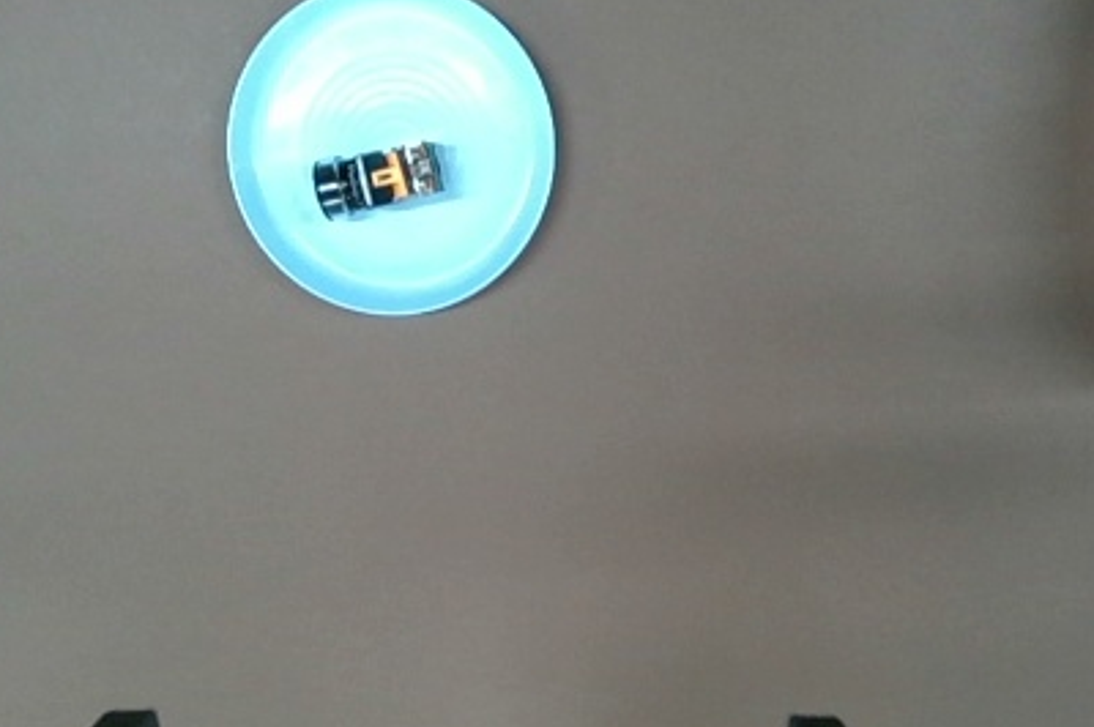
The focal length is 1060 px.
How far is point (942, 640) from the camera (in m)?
0.65
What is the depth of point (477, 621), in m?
0.66
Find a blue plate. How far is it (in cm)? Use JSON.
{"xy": [387, 61], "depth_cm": 59.6}
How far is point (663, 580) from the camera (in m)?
0.65
